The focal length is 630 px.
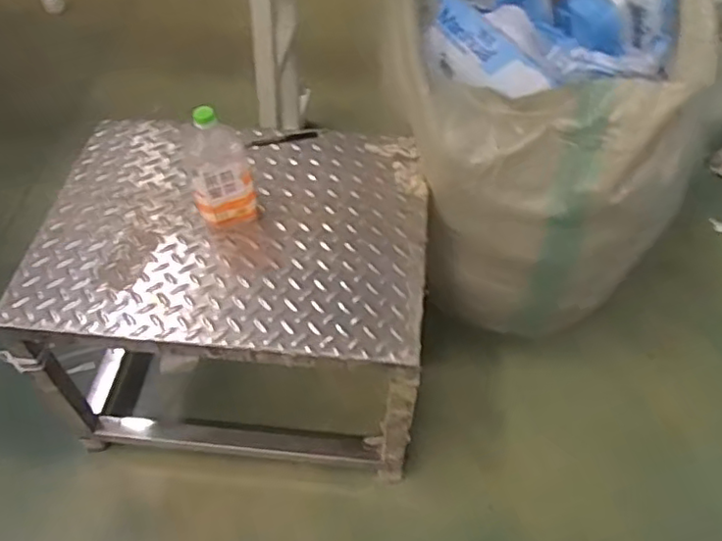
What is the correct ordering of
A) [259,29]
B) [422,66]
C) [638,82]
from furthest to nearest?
[259,29]
[422,66]
[638,82]

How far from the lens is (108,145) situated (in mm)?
1228

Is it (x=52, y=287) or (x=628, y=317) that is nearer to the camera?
(x=52, y=287)

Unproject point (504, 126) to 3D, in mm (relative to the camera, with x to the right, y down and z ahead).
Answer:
(235, -236, 1044)

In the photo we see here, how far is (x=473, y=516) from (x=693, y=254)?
88.1cm

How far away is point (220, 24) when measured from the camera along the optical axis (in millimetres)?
2577

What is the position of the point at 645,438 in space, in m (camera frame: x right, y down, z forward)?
(0.589, 0.348, 1.325)

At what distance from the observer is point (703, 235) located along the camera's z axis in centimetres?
161.9

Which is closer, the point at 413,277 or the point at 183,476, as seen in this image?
the point at 413,277

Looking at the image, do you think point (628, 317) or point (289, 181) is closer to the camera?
point (289, 181)

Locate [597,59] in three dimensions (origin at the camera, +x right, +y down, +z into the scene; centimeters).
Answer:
(36.1, -32.3, 97.6)

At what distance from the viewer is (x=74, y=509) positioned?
50.37 inches

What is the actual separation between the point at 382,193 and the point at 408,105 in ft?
0.526

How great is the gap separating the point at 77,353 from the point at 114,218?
12.14 inches

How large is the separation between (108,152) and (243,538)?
0.791m

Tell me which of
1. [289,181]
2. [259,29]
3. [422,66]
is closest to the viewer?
[422,66]

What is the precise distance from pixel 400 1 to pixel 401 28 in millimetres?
44

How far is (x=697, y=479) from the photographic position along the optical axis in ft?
4.211

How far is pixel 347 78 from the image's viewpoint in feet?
6.693

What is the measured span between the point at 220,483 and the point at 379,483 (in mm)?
316

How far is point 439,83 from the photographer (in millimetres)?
1075

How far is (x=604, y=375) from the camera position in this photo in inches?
54.23

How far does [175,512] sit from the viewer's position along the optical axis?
122.6cm
